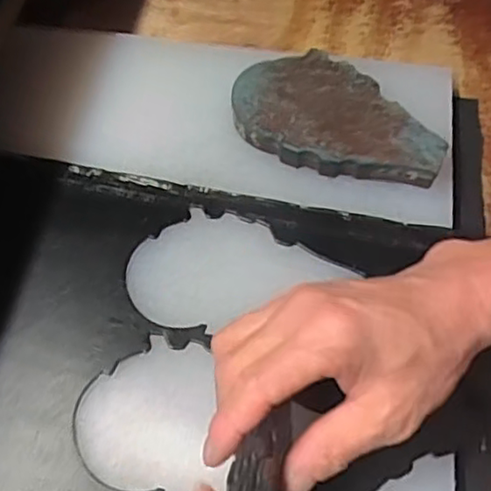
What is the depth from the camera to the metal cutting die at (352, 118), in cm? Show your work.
Opposite edges: (234, 81), (443, 162)
Real span across the view ≈ 16.3 cm
Span in the image = √((443 - 234)² + (162 - 81)²) = 224 px
Focal length ≈ 650 px
Distance = focal length × real span / span in the image = 650 × 16.3 / 224 = 47.3 cm
